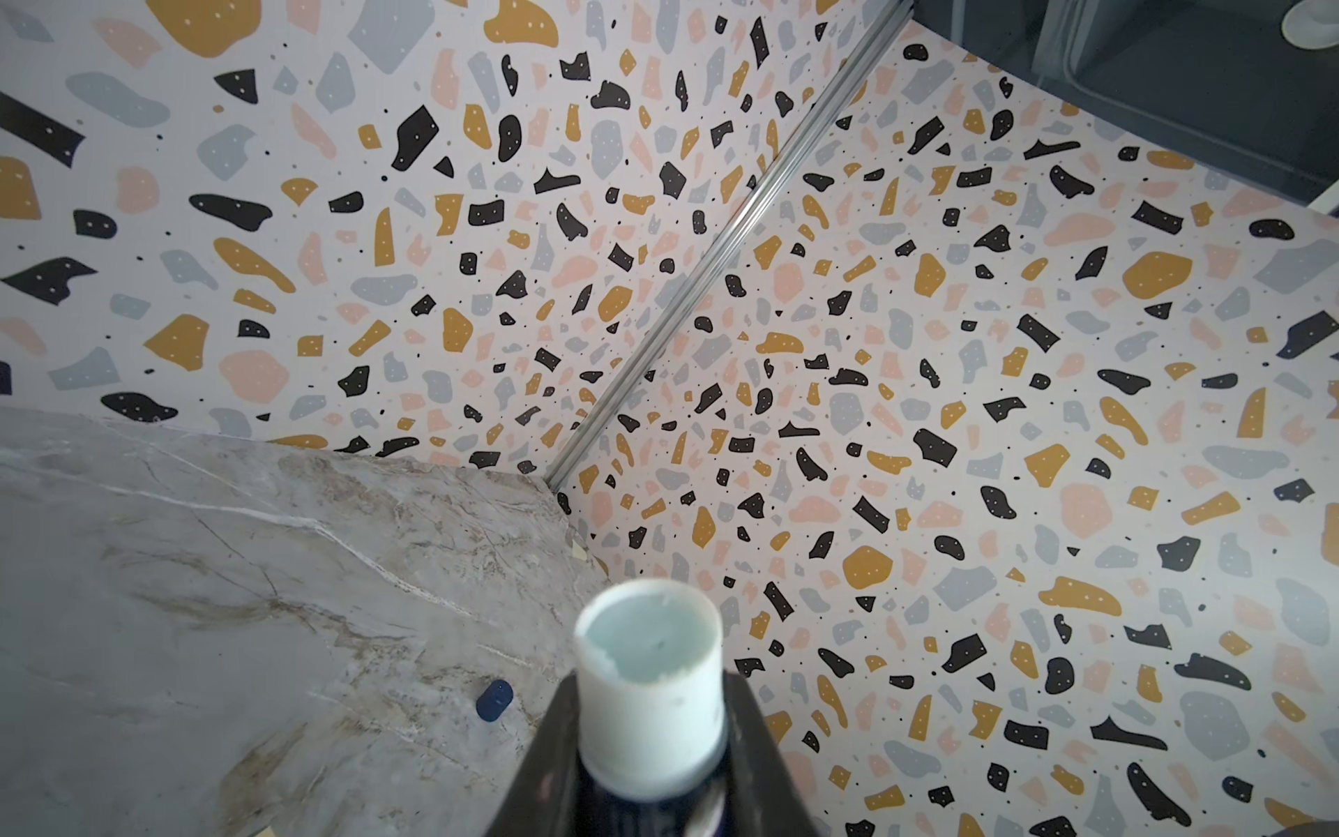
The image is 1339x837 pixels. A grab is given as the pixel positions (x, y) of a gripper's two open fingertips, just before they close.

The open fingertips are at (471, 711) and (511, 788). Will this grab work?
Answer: No

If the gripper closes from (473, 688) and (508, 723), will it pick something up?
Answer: Yes

